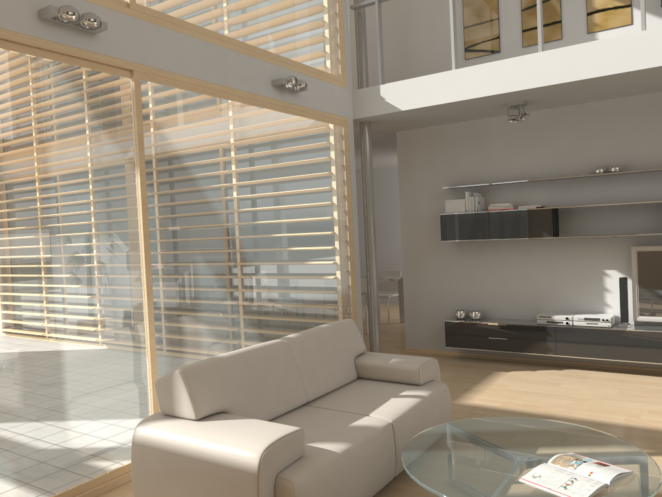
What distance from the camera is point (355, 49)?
727 cm

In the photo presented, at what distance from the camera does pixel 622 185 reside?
5.68 metres

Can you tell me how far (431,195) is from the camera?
6806mm

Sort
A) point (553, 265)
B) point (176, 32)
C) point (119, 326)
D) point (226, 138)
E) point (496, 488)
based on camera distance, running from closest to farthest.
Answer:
point (496, 488) → point (119, 326) → point (176, 32) → point (226, 138) → point (553, 265)

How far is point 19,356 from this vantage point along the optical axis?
3131mm

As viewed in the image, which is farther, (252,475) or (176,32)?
(176,32)

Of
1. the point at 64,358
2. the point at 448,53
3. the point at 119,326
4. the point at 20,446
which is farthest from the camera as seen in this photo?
the point at 448,53

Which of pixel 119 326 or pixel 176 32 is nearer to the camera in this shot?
pixel 119 326

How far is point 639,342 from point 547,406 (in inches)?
53.5

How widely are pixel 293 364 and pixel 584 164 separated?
3909 millimetres

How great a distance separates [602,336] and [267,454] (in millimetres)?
4171

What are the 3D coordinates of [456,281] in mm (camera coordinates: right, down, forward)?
(1460, 381, 6691)

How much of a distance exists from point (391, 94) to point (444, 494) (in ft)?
13.9

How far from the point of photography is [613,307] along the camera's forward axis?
5.79 metres

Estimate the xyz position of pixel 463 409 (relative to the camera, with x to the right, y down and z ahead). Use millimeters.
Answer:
(1096, 1338, 4754)

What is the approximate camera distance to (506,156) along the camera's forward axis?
6.30m

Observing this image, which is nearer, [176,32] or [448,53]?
[176,32]

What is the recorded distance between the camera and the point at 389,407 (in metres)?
3.57

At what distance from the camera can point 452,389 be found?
537 cm

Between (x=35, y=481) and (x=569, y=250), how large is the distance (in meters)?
5.15

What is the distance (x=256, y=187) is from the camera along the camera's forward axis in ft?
15.6

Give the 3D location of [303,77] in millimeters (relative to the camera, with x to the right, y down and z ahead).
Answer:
(-256, -1587, 5341)

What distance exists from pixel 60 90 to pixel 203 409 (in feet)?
6.65
